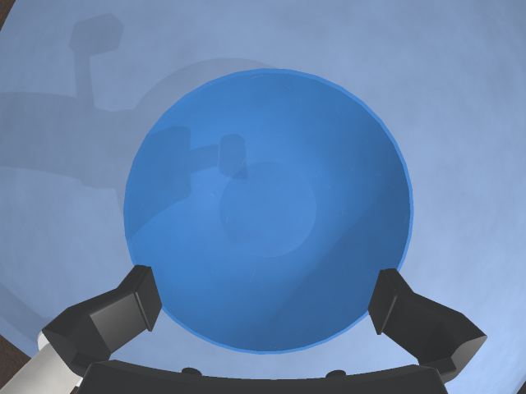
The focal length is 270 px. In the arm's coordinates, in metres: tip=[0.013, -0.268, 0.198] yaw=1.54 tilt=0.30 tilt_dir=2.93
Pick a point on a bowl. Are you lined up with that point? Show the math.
Bowl: pixel (268, 210)
Where the gripper would land: (258, 230)
Gap right in the picture ≈ 0.009 m
Gap up in the picture ≈ 0.016 m
Picture right, in the arm's axes = (cos(yaw), sin(yaw)) = (cos(1.54), sin(1.54)) = (0.031, 1.000)
Picture up, in the arm's axes = (-sin(yaw), cos(yaw)) = (-1.000, 0.031)
Move = gap right × picture right + gap up × picture up = 0.009 × (0.031, 1.000) + 0.016 × (-1.000, 0.031) = (-0.016, 0.009) m
New position = tip + move = (0.013, -0.268) + (-0.016, 0.009) = (-0.003, -0.259) m
Distance to move = √((-0.016)² + 0.009²) = 0.018 m
Lined up (within 0.02 m)? 0.018 < 0.02, so yes
